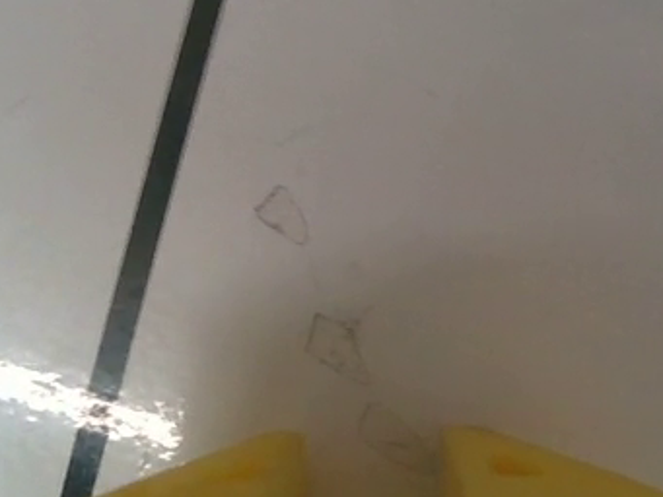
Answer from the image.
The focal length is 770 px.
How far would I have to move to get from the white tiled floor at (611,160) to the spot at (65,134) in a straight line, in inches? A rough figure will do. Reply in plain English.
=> Straight-line distance, the white tiled floor at (611,160) to the spot at (65,134): 3 inches.
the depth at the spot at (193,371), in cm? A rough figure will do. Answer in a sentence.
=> From the lens, the spot at (193,371) is about 10 centimetres away.
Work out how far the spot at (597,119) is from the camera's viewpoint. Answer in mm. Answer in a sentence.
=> The spot at (597,119) appears at a camera distance of 89 millimetres.
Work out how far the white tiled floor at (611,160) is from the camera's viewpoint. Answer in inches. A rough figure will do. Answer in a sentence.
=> The z-distance from the camera to the white tiled floor at (611,160) is 4 inches.
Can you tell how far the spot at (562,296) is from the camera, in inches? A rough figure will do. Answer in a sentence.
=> The distance between the lens and the spot at (562,296) is 4 inches.
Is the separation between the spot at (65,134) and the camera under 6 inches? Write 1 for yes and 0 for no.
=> 1
